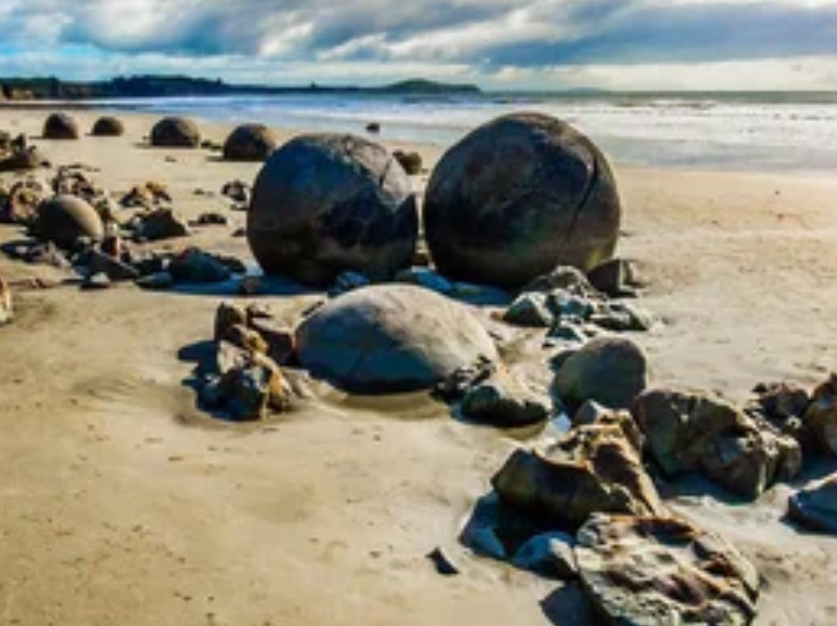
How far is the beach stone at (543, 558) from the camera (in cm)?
361.5
